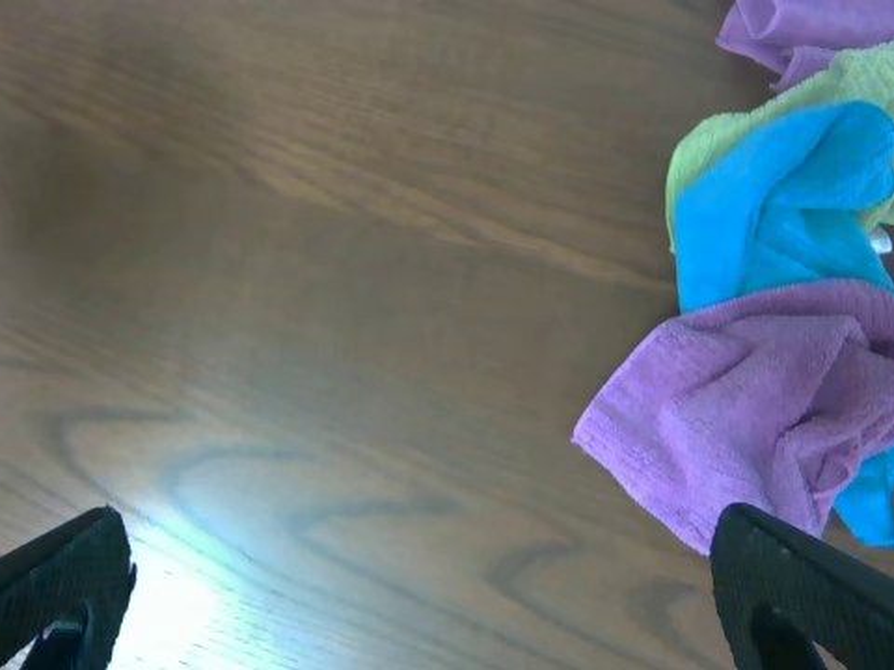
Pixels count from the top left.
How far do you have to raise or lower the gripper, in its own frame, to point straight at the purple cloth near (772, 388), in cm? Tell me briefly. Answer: Go 10.4 centimeters down.
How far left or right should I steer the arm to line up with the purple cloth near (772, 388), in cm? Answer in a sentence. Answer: For the fingers to line up with the purple cloth near (772, 388), the hand should shift 20.8 centimeters to the right.
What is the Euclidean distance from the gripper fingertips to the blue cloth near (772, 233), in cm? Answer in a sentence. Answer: Right now, the blue cloth near (772, 233) is 38.2 centimeters from the gripper tips.
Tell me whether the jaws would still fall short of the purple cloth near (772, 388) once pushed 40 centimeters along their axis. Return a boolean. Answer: false
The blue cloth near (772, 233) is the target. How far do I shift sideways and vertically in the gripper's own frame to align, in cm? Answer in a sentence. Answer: Move the gripper 22.8 centimeters to the right and 3.1 centimeters down.
